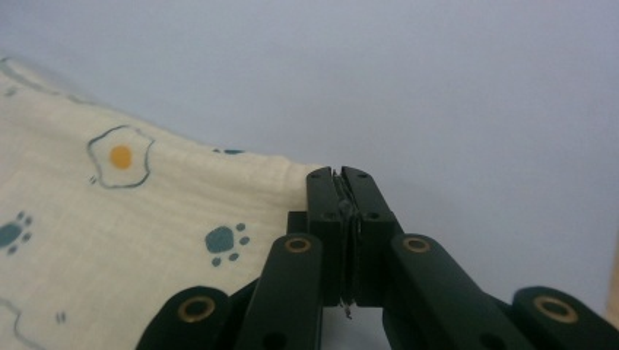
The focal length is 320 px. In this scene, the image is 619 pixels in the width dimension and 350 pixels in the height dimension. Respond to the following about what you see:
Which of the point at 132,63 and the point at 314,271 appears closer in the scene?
the point at 314,271

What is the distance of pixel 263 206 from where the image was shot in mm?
126

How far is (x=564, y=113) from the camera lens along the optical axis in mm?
142

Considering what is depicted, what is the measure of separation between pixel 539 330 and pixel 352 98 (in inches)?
4.78

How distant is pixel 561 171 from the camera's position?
13.1 cm

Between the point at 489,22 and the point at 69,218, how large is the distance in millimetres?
227

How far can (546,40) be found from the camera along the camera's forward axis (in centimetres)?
16.1

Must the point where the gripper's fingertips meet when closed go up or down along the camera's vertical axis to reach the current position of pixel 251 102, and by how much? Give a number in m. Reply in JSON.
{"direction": "up", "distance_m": 0.045}

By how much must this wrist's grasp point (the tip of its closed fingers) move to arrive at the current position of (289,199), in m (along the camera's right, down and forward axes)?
(-0.016, 0.001, 0.010)

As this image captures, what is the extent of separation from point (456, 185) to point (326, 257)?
0.078 metres

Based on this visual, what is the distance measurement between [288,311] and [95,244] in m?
0.110

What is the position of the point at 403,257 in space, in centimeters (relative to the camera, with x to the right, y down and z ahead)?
(2.1, 1.8, 6.8)

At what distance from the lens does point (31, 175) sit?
6.11 inches

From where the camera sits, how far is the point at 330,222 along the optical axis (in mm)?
79

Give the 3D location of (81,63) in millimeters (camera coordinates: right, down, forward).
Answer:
(-129, -64, 179)

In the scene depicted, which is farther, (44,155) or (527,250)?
(44,155)

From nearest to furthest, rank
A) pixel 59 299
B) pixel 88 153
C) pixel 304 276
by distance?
pixel 304 276
pixel 59 299
pixel 88 153

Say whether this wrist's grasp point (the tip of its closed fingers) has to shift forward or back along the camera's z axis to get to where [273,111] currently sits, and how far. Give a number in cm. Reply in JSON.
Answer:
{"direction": "forward", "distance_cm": 4.2}

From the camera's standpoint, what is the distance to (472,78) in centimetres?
15.4

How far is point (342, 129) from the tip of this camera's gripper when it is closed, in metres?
0.046

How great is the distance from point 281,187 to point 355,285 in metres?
0.053

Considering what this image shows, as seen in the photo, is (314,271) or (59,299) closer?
(314,271)

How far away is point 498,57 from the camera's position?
0.158 metres

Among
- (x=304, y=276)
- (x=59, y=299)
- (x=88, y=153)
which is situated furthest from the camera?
(x=88, y=153)

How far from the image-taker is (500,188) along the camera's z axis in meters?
0.130

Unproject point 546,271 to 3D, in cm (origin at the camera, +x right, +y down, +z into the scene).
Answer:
(8.7, 3.5, 11.5)

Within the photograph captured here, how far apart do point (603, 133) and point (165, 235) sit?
0.190m
